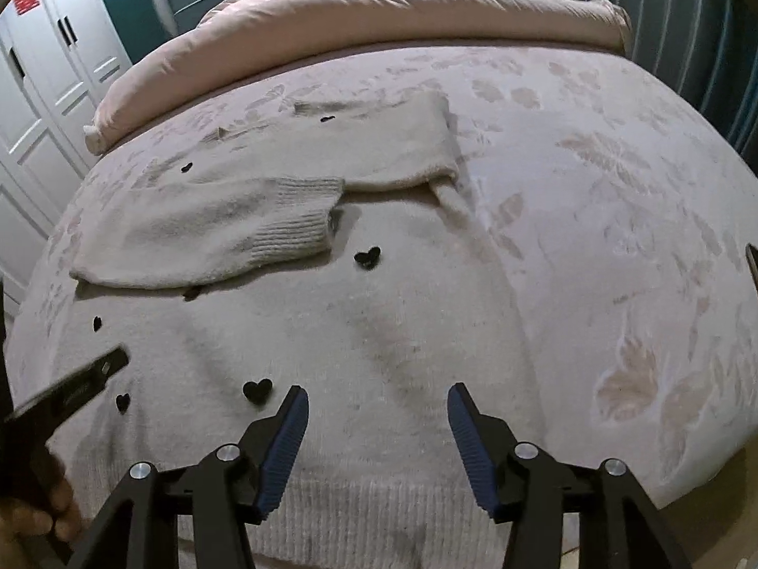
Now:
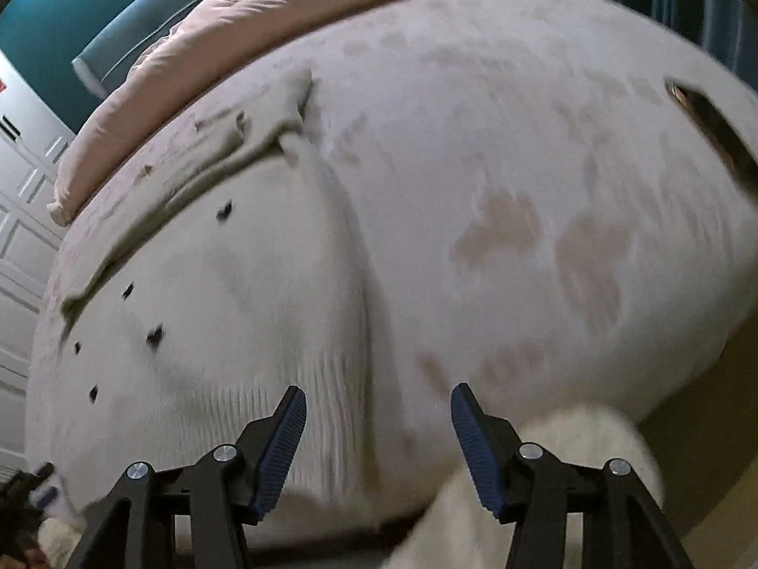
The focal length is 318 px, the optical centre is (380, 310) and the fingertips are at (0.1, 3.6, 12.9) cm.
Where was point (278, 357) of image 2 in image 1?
[444, 470]
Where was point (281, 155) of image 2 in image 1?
[432, 207]
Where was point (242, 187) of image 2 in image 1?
[383, 227]
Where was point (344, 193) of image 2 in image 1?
[508, 287]
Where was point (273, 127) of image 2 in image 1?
[431, 169]
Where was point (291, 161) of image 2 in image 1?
[451, 222]
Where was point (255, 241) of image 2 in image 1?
[418, 314]
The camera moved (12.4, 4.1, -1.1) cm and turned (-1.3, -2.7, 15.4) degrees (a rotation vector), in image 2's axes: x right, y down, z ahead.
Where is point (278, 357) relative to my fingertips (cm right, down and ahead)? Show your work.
In image 1: (444, 470)
Lens distortion: large, but it mostly cancels out here
With the camera's turn undone = (444, 470) rotated by (1.3, 2.7, -15.4) degrees = (498, 439)
Parallax in x = 498 - 278 = 220 px
Pixels from centre = 498 - 380 = 118 px
Depth = (focal length · move right - pixels from centre · move ahead) / parallax = (318 · 12.4 - 118 · (-1.1)) / 220 = (3943.2 - (-129.8)) / 220 = 4073 / 220 = 18.5 cm
Right of the camera ≈ -6.2 cm
Down from the camera ≈ 2.8 cm
Offset = (right, down, depth) - fingertips = (-6.2, 2.8, 18.5) - (0.1, 3.6, 12.9) = (-6.3, -0.8, 5.6) cm
Between the fingers? no
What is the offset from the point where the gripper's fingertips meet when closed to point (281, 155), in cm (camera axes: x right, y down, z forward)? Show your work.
In image 1: (432, 207)
Lens distortion: too large to triangulate
Depth ≈ 26.1 cm
Right of the camera ≈ -9.3 cm
Down from the camera ≈ -14.4 cm
Offset = (right, down, depth) - fingertips = (-9.3, -14.4, 26.1) - (0.1, 3.6, 12.9) = (-9.4, -18.0, 13.2) cm
Between the fingers? no
